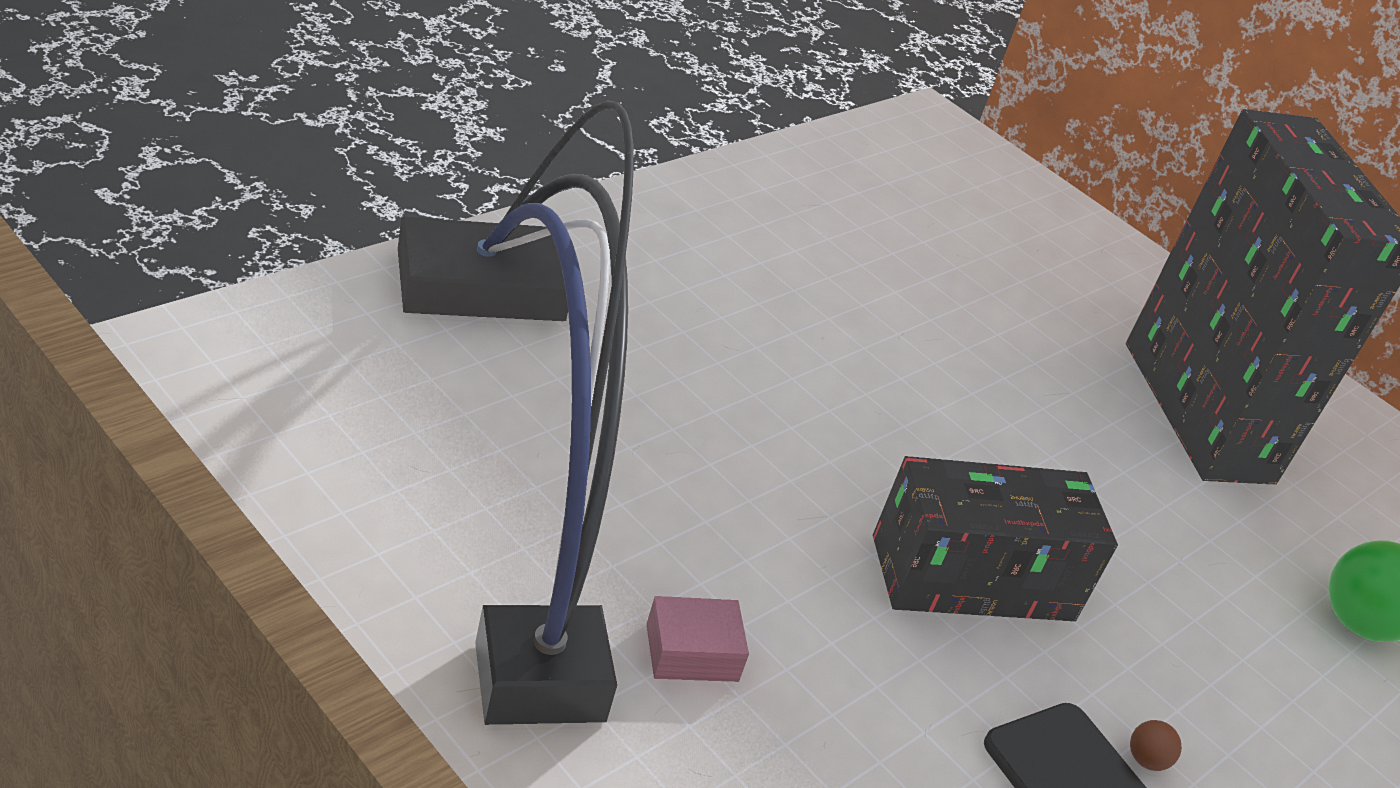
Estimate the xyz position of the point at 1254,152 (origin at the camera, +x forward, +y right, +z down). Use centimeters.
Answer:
(111.4, 38.8, -16.9)

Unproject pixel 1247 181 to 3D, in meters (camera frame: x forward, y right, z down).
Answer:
(1.120, 0.386, -0.150)

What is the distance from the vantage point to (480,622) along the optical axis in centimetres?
87.3

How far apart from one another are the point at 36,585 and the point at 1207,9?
45.71 inches

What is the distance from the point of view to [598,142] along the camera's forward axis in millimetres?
2534

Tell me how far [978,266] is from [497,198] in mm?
1185

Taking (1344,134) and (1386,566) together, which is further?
(1344,134)

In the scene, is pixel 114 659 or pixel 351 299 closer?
pixel 114 659

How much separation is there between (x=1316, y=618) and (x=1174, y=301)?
0.265 meters

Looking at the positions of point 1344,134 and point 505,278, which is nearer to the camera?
point 505,278

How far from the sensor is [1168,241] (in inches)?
60.77

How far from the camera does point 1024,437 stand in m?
1.145

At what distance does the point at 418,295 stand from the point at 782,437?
267 mm

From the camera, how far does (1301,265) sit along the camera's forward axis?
3.463 ft

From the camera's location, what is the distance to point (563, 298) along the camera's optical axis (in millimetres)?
1114

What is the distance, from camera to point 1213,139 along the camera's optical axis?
1.475 metres

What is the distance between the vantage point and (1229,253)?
1.136m
